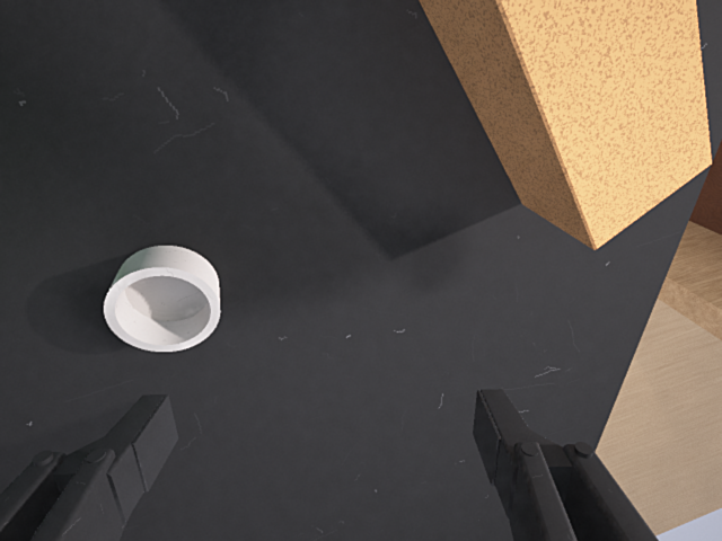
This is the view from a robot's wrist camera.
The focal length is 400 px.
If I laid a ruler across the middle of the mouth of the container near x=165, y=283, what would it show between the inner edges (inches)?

1.3 inches

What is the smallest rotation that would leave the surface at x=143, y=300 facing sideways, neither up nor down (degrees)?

90 deg

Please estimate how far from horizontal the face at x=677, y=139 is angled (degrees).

0 deg

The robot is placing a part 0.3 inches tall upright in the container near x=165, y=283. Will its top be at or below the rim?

yes

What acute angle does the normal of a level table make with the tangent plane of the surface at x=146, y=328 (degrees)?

2 deg

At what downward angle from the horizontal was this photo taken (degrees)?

54 deg

